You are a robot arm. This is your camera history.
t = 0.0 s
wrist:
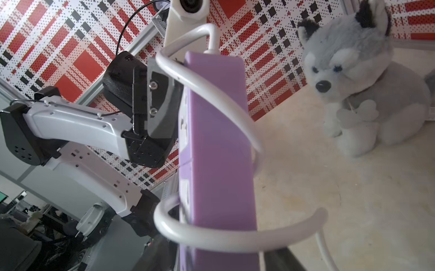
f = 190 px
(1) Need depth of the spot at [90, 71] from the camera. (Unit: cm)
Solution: That's 63.1 cm.
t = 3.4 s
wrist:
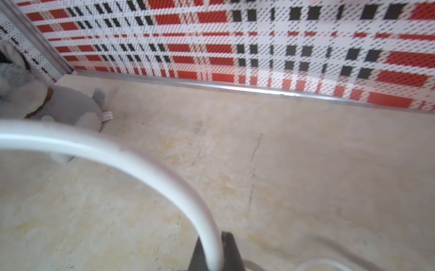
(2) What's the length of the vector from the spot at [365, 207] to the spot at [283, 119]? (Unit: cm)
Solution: Roughly 19.0 cm.
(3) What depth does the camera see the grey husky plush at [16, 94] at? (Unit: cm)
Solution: The grey husky plush at [16, 94] sits about 32.0 cm away.
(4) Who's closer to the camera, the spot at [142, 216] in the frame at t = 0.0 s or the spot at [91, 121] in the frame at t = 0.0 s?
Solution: I'd say the spot at [91, 121] in the frame at t = 0.0 s.
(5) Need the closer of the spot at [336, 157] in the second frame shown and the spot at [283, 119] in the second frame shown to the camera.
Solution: Pretty sure it's the spot at [336, 157] in the second frame shown.
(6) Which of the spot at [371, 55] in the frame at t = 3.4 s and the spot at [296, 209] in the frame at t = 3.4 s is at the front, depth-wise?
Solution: That would be the spot at [296, 209] in the frame at t = 3.4 s.
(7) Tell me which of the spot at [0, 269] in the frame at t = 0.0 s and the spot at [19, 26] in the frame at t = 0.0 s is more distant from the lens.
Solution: Farther: the spot at [0, 269] in the frame at t = 0.0 s
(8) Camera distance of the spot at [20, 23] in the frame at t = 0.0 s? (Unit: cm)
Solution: It's 56.4 cm away.
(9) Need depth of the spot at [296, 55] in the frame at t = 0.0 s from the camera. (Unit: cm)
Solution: 66.3 cm or so.
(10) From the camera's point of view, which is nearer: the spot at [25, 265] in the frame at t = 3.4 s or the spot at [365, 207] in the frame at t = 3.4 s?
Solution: The spot at [365, 207] in the frame at t = 3.4 s, it seems.
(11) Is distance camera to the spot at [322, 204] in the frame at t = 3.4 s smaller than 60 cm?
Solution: Yes
